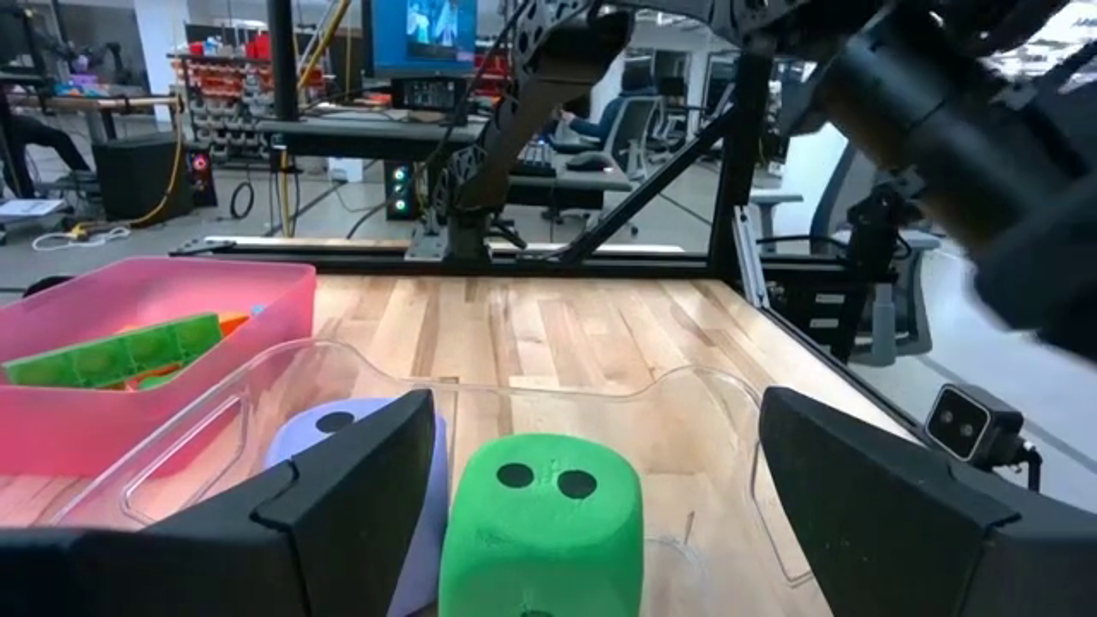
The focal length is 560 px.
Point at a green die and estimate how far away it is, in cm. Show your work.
Location: (542, 554)
Opposite edges: (449, 525), (641, 525)
Size in pixels = 641 − 449 = 192 px
Actual size ≈ 7.5 cm
Depth = focal length × actual size / size in pixels = 560 × 7.5 / 192 = 21.9 cm
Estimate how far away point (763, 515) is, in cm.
34.7
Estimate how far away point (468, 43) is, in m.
1.246
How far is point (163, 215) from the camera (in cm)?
405.0
